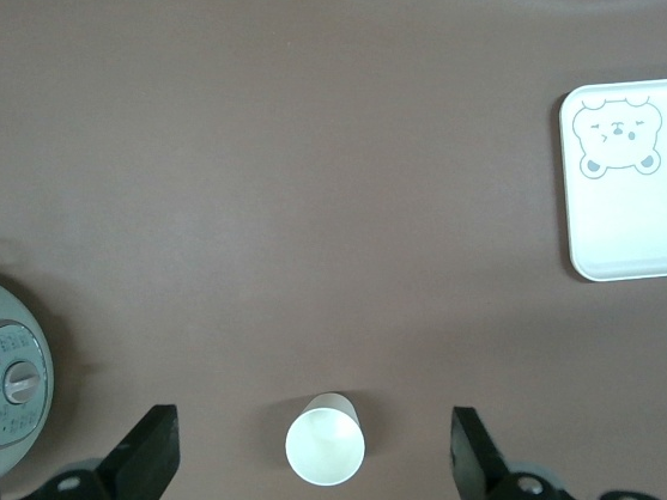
Relative to the camera, pixel x=374, y=316 sits at a depth of 0.528 m.
The range from the camera to pixel x=35, y=274 is 0.538 m.
The 3D distance between pixel x=370, y=58 and pixel x=374, y=316 comes to 0.295 m.
